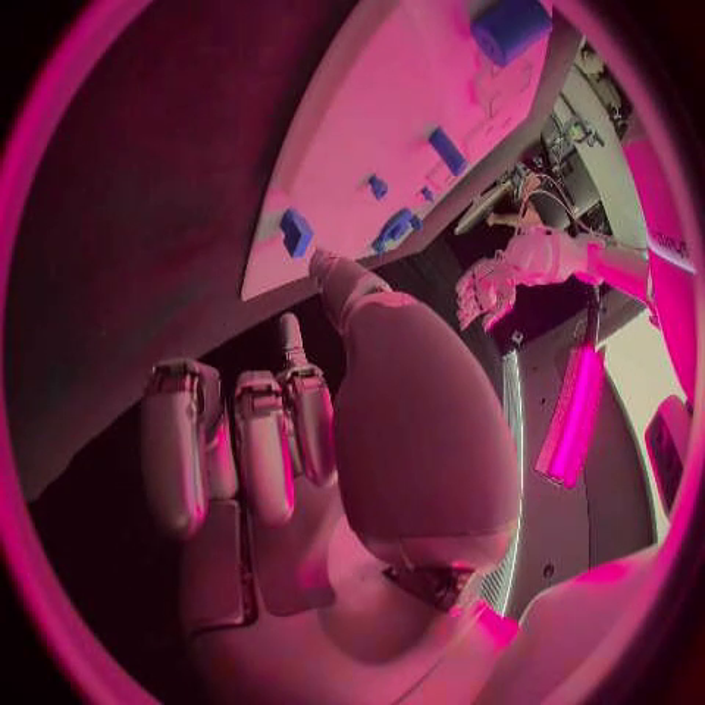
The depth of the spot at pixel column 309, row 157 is 9.2 centimetres.
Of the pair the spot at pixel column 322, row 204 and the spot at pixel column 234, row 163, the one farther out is the spot at pixel column 322, row 204.
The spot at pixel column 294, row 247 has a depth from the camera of 13.4 centimetres.
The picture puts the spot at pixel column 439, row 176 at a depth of 22.3 centimetres.
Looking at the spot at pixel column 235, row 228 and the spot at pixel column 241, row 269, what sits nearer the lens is the spot at pixel column 235, row 228.
